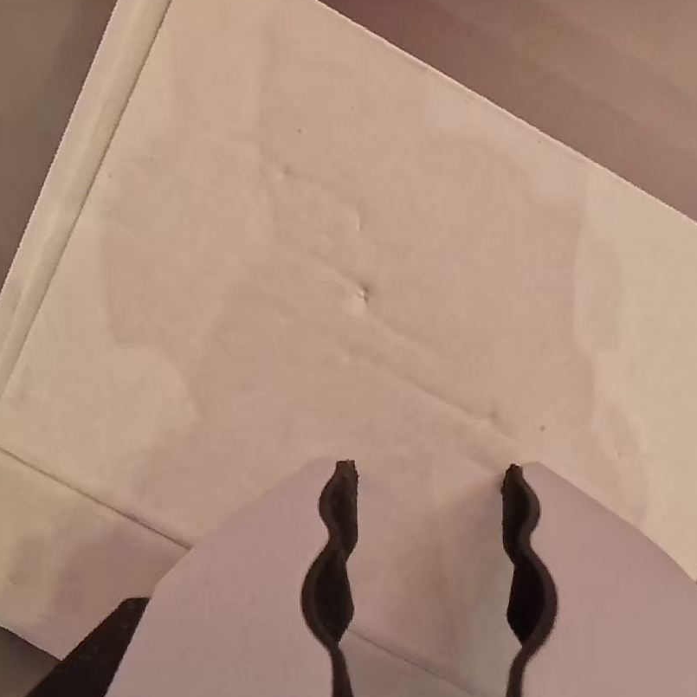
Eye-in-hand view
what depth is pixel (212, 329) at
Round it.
15cm.
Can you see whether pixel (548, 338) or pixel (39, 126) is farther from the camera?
Pixel (39, 126).
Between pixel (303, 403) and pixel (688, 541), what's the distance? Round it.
9cm.
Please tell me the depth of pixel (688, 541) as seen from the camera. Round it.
13cm.
